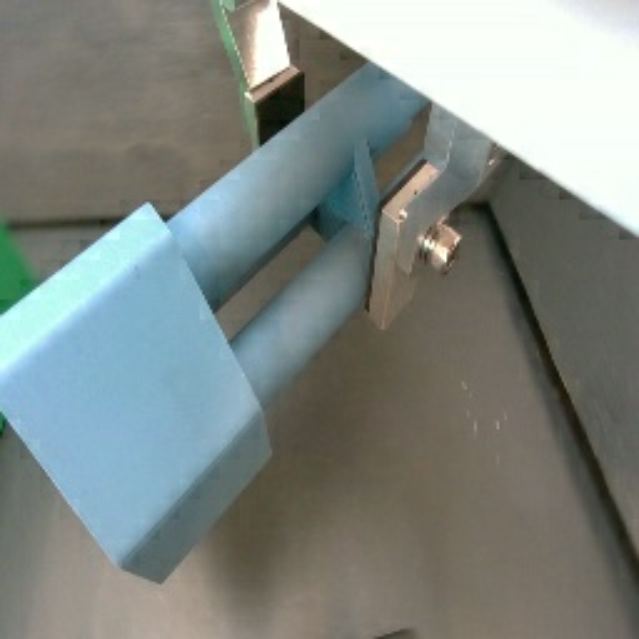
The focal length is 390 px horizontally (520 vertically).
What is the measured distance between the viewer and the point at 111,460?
0.077m

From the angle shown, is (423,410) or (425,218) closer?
(425,218)

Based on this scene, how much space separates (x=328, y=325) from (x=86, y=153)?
0.232 metres

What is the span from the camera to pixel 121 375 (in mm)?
76

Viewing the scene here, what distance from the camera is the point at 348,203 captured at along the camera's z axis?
0.126m

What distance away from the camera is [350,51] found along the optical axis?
266 mm

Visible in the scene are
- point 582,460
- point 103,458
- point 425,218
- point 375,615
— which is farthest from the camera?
point 582,460

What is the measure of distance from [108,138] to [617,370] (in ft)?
1.076

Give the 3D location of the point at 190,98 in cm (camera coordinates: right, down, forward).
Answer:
(-8.2, -11.3, 26.3)

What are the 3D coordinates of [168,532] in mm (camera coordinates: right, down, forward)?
(-32, 36, 87)

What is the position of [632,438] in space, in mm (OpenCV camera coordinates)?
(161, 45, 194)

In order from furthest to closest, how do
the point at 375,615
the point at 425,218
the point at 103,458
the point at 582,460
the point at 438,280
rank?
the point at 438,280
the point at 582,460
the point at 375,615
the point at 425,218
the point at 103,458

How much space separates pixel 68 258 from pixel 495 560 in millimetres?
292

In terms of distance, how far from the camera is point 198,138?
0.879 feet

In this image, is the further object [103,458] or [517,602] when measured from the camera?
[517,602]

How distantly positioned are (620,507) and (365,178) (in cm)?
18.3

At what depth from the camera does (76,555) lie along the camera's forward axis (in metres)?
0.182

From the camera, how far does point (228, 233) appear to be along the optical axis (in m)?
0.095

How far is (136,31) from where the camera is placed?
9.99 inches

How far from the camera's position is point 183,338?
8.2 cm

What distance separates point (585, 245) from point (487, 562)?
155mm

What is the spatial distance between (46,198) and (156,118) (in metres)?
0.088

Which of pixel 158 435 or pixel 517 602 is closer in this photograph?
pixel 158 435
